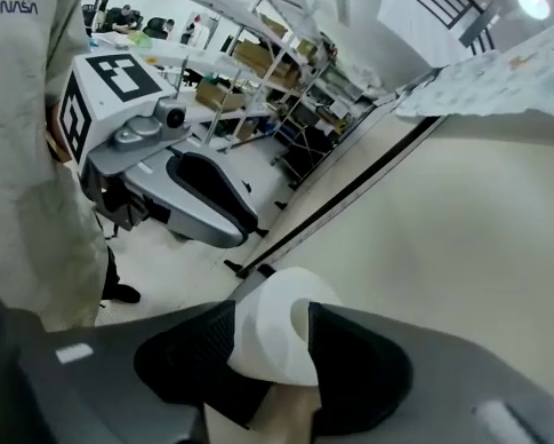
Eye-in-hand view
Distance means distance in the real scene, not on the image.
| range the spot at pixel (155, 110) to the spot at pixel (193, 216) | 96 millimeters |
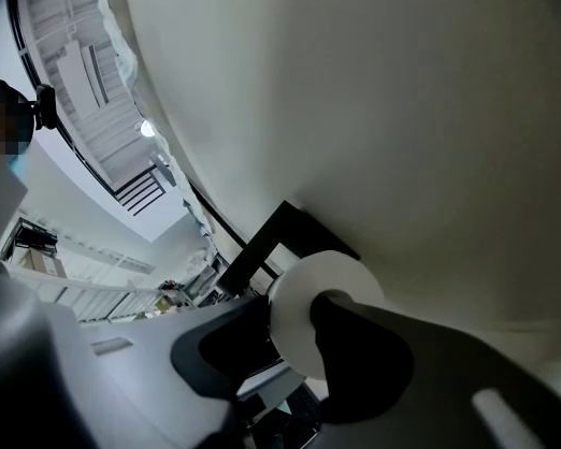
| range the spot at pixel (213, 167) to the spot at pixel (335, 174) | 261 millimeters |
